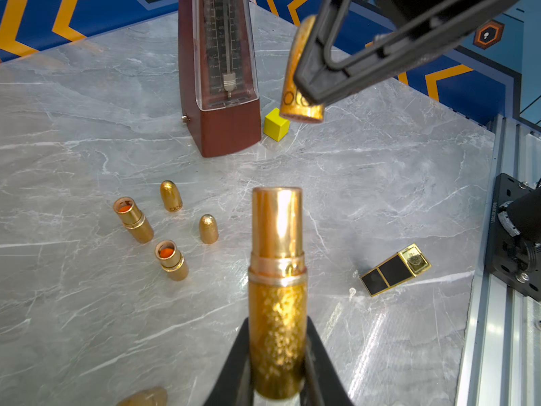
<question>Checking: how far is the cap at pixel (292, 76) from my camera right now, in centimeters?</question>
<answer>9 centimeters</answer>
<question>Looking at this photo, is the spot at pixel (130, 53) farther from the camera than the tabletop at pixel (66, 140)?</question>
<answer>Yep</answer>
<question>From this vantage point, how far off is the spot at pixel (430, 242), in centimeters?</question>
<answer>30 centimeters</answer>
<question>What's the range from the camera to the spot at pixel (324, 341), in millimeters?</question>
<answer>225 millimeters</answer>
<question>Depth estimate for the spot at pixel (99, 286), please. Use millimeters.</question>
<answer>223 millimeters</answer>
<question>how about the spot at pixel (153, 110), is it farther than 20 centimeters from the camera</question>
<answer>Yep</answer>
